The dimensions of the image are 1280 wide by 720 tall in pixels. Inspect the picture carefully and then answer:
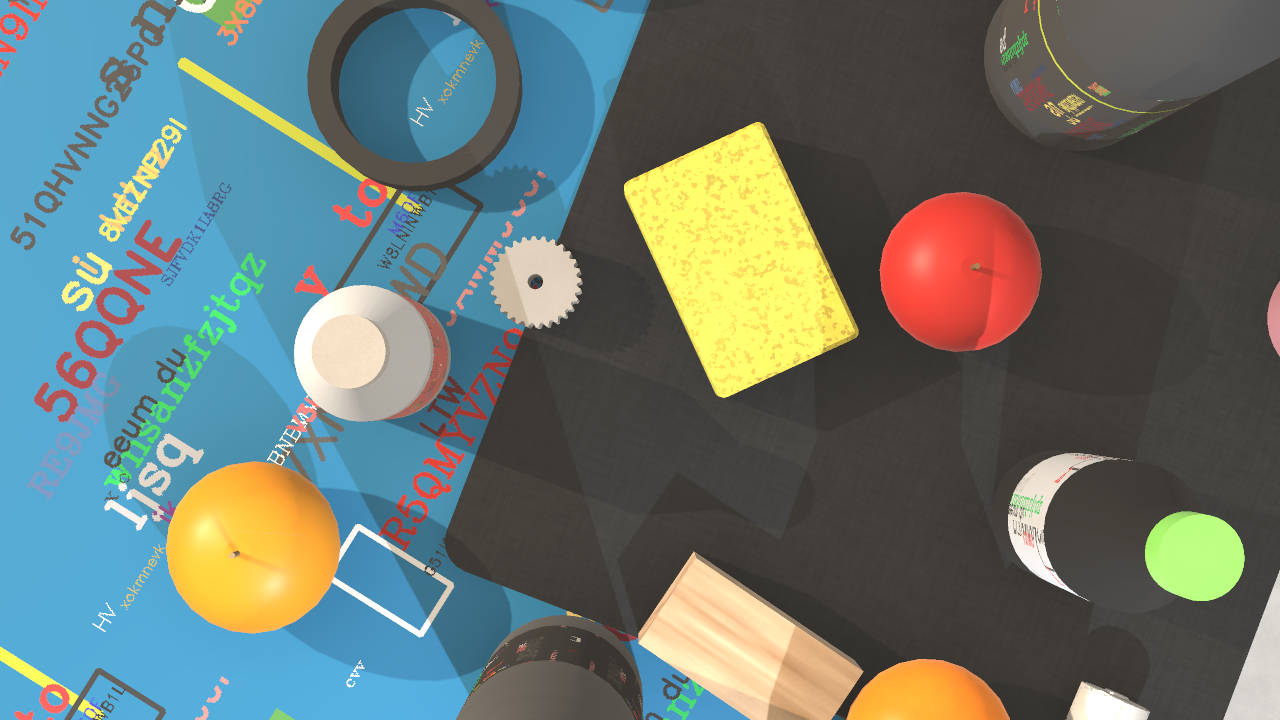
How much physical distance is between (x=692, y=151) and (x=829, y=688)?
0.818 ft

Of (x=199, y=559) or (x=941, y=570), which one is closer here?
(x=199, y=559)

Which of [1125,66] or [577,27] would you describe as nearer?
[1125,66]

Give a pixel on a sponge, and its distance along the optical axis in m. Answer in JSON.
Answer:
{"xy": [740, 260], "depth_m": 0.857}

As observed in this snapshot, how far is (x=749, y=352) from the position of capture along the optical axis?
0.856 m

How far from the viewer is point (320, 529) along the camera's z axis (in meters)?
0.839

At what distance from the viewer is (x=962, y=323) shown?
2.730ft

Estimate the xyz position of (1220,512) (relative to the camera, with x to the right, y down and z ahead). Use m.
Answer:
(0.272, 0.071, 0.890)

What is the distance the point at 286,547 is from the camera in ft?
2.709

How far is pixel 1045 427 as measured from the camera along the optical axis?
0.890 meters

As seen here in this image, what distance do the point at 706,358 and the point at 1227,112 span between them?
0.274 metres

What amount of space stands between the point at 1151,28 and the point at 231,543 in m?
0.435

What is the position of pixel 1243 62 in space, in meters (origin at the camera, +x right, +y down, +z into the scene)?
(0.209, -0.103, 0.658)

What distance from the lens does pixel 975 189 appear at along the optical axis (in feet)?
2.926

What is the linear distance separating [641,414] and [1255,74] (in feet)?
1.081

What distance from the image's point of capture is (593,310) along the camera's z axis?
0.891m

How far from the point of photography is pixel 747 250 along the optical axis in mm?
857

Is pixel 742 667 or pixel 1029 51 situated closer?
pixel 1029 51
